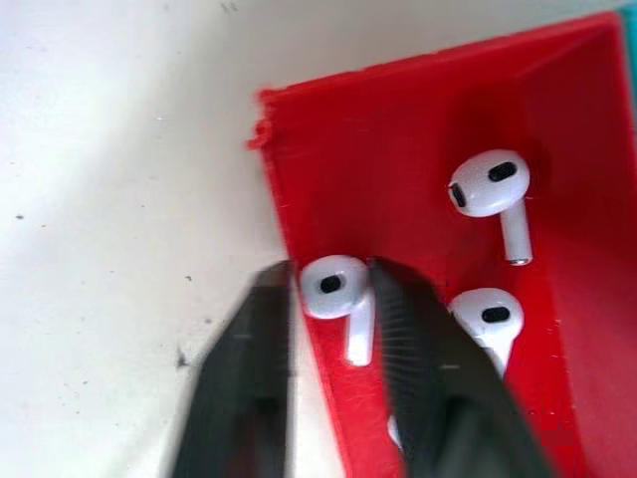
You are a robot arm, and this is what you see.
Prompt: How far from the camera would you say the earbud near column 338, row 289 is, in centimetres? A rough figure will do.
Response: 10 centimetres.

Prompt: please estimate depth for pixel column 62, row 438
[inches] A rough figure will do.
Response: 5 inches.

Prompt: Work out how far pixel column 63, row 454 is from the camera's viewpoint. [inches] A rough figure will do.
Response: 5 inches.

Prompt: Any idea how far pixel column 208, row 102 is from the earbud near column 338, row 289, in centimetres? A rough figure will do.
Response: 6 centimetres.

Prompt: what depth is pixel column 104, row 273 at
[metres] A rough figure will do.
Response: 0.11 metres.

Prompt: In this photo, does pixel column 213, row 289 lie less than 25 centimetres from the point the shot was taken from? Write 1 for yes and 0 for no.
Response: 1

